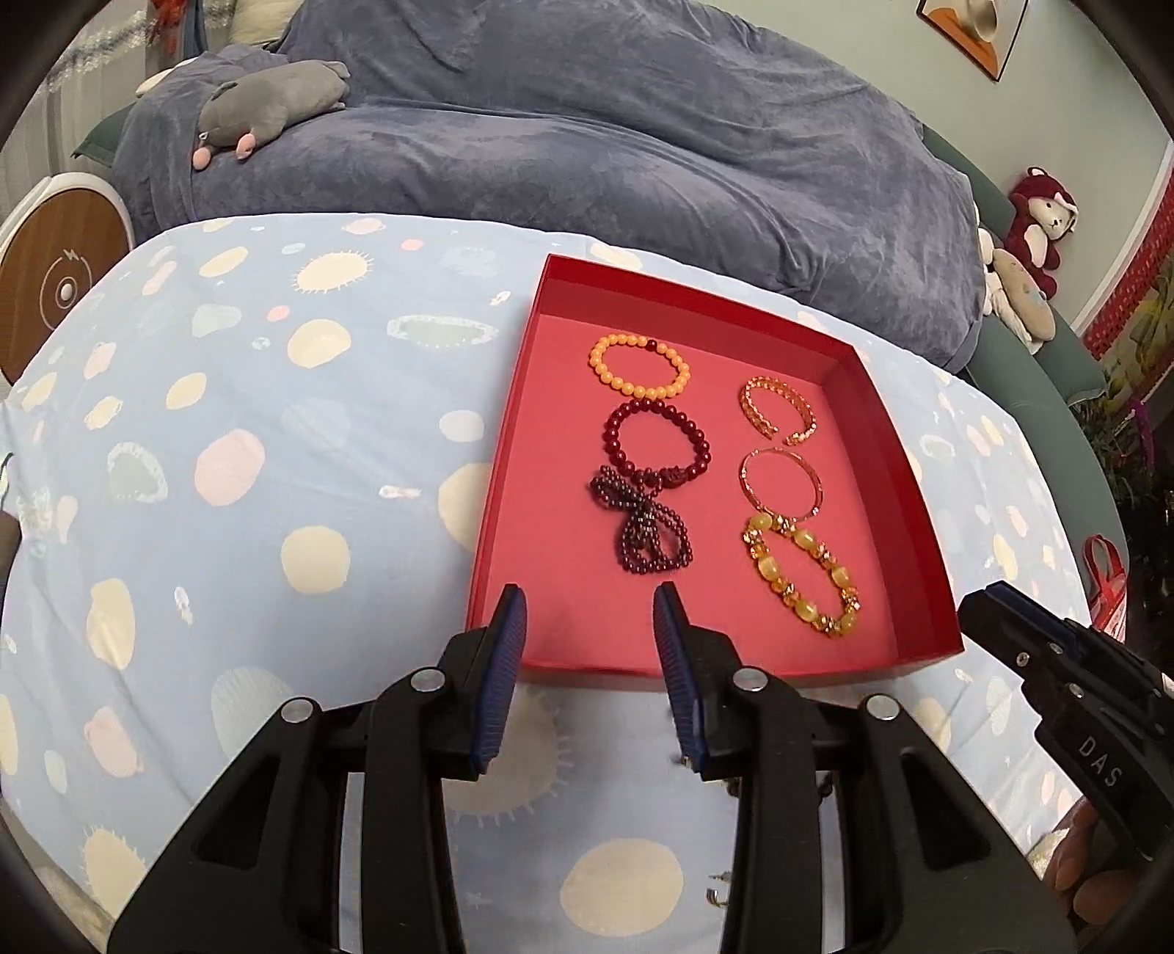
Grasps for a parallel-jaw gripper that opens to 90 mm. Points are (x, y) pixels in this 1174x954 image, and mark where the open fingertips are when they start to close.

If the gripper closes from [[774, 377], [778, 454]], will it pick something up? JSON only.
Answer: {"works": false, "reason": "blocked"}

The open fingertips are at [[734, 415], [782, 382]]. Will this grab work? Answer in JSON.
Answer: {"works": false, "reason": "blocked"}

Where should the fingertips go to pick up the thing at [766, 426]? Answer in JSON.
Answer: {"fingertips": [[731, 387], [816, 445]]}

